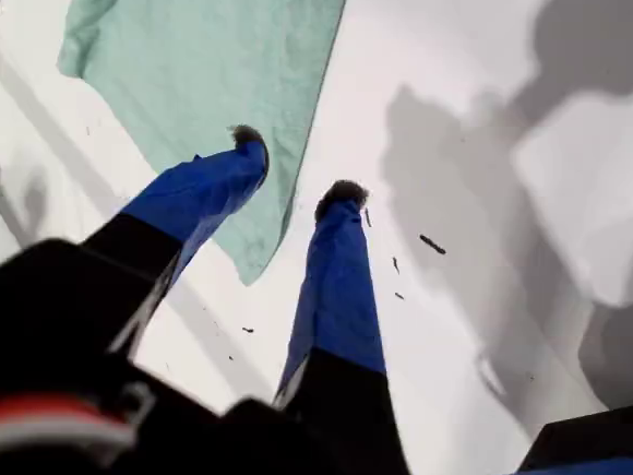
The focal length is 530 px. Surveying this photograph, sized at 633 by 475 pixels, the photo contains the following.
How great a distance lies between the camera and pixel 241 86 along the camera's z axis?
32.7cm

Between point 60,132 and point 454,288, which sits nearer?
point 454,288

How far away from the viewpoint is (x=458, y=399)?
26.7 centimetres

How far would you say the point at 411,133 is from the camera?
26.0cm

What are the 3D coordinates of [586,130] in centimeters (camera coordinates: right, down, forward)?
(10.5, -4.2, 21.0)

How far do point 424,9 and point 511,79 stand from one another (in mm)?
53

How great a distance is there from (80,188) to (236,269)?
0.211m

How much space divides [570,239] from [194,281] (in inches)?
10.35

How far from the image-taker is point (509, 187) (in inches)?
9.21

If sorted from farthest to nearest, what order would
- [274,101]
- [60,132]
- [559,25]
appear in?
[60,132]
[274,101]
[559,25]

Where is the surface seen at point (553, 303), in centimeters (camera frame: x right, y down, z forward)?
(10.1, 2.8, 23.0)

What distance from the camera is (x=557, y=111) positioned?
21.6 cm

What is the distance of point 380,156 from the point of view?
274 mm

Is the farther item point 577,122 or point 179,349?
point 179,349

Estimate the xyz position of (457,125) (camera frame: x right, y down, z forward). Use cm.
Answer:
(6.4, -5.1, 24.4)

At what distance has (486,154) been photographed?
0.782ft

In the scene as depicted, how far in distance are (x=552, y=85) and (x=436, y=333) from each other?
0.127 m

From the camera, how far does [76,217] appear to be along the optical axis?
50.0 centimetres

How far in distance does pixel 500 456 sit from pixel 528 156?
5.60 inches

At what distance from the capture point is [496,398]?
25.4 centimetres

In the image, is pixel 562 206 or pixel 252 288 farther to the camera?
pixel 252 288

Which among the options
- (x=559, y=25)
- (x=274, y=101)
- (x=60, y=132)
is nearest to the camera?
(x=559, y=25)

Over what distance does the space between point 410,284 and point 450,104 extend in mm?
91
